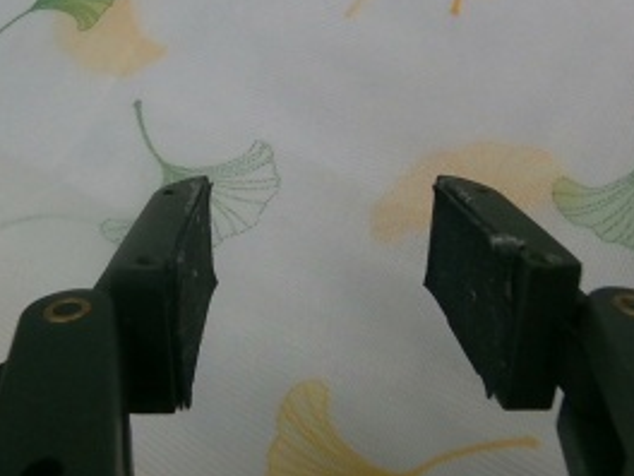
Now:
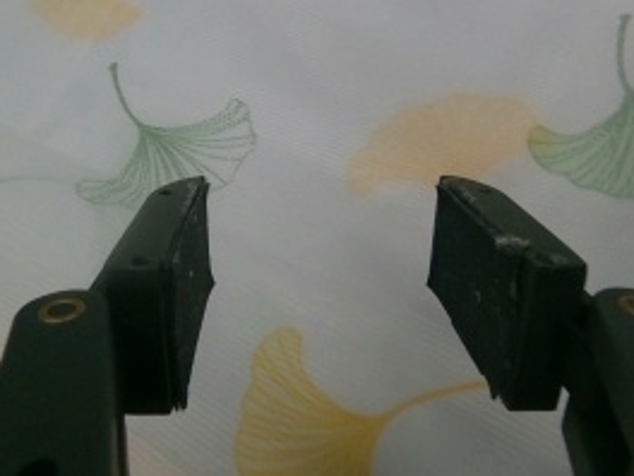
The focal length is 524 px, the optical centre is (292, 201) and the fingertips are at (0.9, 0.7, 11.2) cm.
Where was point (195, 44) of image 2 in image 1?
[219, 83]
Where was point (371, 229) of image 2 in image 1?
[393, 275]
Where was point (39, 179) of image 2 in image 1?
[63, 217]
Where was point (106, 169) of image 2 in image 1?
[130, 209]
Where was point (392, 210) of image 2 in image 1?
[415, 256]
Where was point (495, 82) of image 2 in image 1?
[519, 131]
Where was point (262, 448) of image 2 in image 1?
out of view
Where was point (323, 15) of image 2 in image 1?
[346, 57]
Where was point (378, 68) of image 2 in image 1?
[401, 113]
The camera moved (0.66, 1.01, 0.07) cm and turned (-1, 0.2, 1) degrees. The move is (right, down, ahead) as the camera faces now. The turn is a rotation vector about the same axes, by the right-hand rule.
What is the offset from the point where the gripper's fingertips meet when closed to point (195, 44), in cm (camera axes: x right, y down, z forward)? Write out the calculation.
Match in image 1: (219, 83)
Lens distortion: small
Corrected for the turn = (219, 83) rotated by (1, -0.2, -1) degrees = (215, 75)
Shift in y = 75 - 44 = 31 px
Pixels from centre = 75 - 201 = -126 px
Depth = (focal length * move down - pixels from centre * move ahead) / shift = (524 * 1.01 - (-126) * 0.07) / 31 = (529.24 - (-8.82)) / 31 = 538.06 / 31 = 17.4 cm
Right of the camera = (x - centre x) * depth / focal length = (195 - 292) * 17.4 / 524 = -3.2 cm
Down from the camera = (y - centre y) * depth / focal length = (44 - 201) * 17.4 / 524 = -5.2 cm
From the fingertips = (right, down, depth) - fingertips = (-3.2, -5.2, 17.4) - (0.9, 0.7, 11.2) = (-4.1, -5.9, 6.2) cm
Between the fingers? no
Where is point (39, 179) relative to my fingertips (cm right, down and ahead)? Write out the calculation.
Match in image 1: (63, 217)
Lens distortion: small
Corrected for the turn = (63, 217) rotated by (1, -0.2, -1) degrees = (61, 212)
Shift in y = 212 - 179 = 33 px
Pixels from centre = 212 - 201 = 11 px
Depth = (focal length * move down - pixels from centre * move ahead) / shift = (524 * 1.01 - 11 * 0.07) / 33 = (529.24 - 0.77) / 33 = 528.47 / 33 = 16.0 cm
Right of the camera = (x - centre x) * depth / focal length = (39 - 292) * 16.0 / 524 = -7.7 cm
Down from the camera = (y - centre y) * depth / focal length = (179 - 201) * 16.0 / 524 = -0.7 cm
From the fingertips = (right, down, depth) - fingertips = (-7.7, -0.7, 16.0) - (0.9, 0.7, 11.2) = (-8.6, -1.4, 4.8) cm
Between the fingers? no
